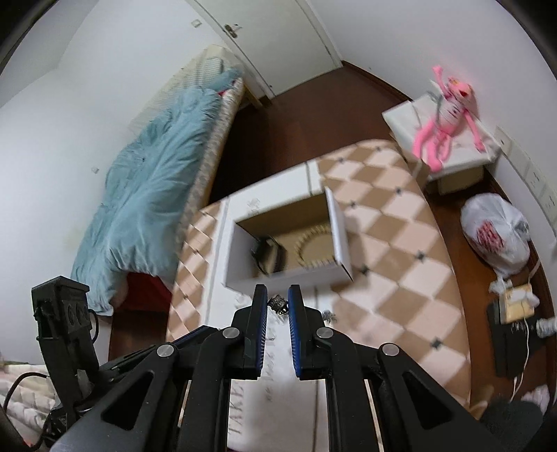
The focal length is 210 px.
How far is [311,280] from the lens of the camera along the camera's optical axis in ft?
0.933

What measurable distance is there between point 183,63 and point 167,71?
0.210 meters

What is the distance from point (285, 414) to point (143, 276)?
584 millimetres

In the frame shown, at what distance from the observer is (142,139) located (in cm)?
164.2

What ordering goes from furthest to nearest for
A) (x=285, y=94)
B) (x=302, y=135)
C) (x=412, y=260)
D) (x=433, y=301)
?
(x=285, y=94), (x=302, y=135), (x=412, y=260), (x=433, y=301)

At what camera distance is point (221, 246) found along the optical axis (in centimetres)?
47.2

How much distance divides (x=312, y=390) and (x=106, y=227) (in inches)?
57.91

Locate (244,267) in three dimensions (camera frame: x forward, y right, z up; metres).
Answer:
(0.364, -0.056, -0.054)

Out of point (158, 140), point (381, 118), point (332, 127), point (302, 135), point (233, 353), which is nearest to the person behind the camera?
point (233, 353)

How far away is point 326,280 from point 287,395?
17.7 centimetres

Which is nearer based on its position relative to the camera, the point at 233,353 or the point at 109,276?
the point at 233,353

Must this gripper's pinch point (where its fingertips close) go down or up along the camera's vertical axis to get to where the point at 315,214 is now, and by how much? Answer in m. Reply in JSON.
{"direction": "up", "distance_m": 0.072}

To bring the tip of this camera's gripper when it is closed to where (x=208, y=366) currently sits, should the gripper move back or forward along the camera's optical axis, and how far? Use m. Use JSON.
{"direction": "back", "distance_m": 0.072}

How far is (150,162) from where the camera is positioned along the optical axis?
955 mm

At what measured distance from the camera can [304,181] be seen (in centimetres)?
43.7

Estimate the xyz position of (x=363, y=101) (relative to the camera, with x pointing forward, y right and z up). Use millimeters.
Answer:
(1232, 620, 973)

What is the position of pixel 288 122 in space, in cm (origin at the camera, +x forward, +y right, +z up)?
(156.5, 9.2, 92.1)

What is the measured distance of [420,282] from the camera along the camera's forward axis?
0.231 m

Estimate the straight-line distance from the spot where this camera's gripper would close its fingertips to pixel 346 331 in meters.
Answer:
0.178

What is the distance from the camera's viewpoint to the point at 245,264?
0.368 m

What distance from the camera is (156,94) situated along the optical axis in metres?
1.720

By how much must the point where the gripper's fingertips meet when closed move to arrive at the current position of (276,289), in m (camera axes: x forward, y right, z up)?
(0.185, -0.002, -0.043)

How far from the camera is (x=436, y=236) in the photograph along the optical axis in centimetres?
24.3

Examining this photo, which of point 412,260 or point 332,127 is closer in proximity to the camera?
point 412,260

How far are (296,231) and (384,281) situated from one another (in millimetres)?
177

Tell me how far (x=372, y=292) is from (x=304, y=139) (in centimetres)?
128.1

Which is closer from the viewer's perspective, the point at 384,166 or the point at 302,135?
the point at 384,166
